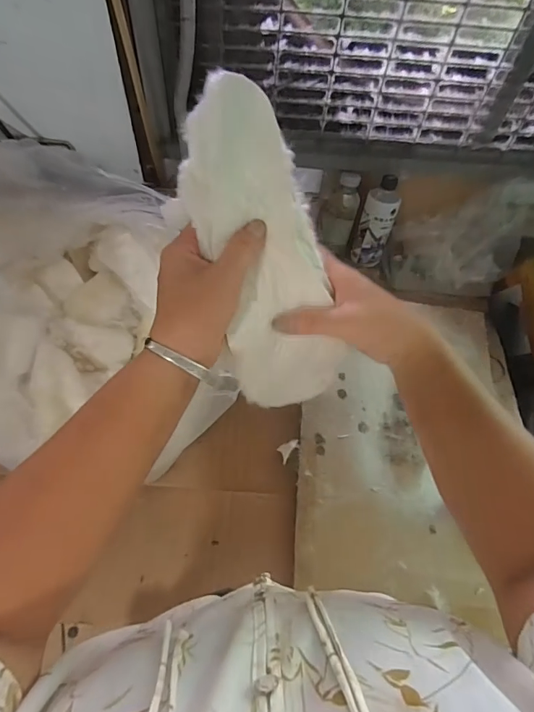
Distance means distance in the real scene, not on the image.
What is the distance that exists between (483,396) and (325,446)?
36.8 cm

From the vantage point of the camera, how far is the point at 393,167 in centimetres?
80.6

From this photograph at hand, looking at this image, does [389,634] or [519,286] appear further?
[519,286]

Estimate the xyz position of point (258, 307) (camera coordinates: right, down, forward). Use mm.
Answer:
(-6, -38, 331)

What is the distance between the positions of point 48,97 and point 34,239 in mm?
356

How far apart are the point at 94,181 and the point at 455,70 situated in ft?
1.94

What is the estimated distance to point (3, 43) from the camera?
666 mm

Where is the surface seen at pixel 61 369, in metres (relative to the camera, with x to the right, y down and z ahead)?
(-0.277, 0.018, 0.570)

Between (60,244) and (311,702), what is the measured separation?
0.60 metres

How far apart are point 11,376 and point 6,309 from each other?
89 millimetres

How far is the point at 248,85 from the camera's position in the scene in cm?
28.7

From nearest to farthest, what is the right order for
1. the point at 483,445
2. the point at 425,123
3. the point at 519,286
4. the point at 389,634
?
the point at 389,634, the point at 483,445, the point at 425,123, the point at 519,286

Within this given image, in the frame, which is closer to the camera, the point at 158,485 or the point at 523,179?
the point at 158,485

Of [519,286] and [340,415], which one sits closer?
[340,415]

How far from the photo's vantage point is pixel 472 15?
2.015ft

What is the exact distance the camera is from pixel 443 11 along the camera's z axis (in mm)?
611

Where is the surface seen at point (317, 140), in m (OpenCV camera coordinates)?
(0.090, -0.385, 0.755)

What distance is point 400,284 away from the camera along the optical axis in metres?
0.88

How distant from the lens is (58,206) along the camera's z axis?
1.864ft

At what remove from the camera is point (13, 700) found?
22.8 centimetres

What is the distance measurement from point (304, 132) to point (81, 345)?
1.722ft

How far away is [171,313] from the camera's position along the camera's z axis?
0.948ft

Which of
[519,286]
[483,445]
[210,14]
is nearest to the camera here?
[483,445]
